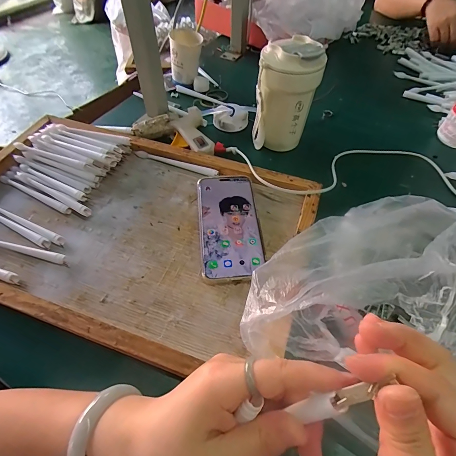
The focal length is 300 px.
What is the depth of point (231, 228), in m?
0.385
